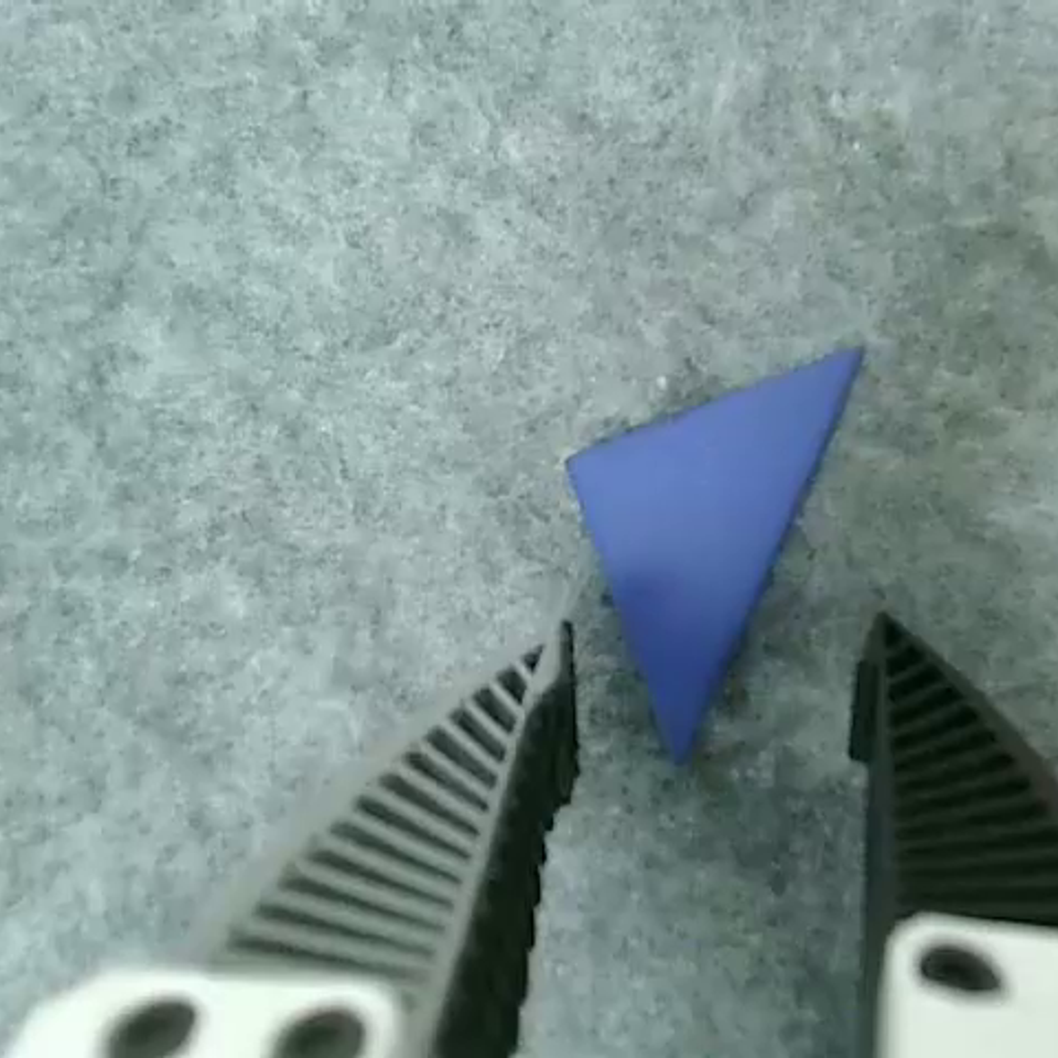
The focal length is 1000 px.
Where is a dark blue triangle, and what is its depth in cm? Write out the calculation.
Location: (706, 532)
Edge pixels: (567, 466), (777, 559)
Size in the image = √((777 - 567)² + (559 - 466)²) = 230 px
Real size ≈ 2.9 cm
Distance = focal length × real size / size in the image = 1000 × 2.9 / 230 = 12.6 cm
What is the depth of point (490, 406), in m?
0.136
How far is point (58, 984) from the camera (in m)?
0.129
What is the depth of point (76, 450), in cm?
13.7
